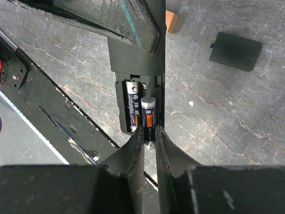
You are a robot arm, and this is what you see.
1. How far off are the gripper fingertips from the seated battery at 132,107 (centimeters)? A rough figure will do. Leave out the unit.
2
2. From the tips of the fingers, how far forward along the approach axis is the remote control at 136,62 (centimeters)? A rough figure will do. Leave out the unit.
2
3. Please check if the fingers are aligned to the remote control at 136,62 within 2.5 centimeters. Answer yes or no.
No.
